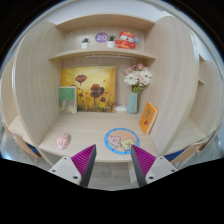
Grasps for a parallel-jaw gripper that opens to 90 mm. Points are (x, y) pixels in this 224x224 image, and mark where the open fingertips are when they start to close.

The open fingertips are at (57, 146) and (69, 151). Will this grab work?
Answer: No

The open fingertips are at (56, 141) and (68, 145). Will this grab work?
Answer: Yes

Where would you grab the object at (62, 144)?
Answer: [[56, 142], [68, 144]]

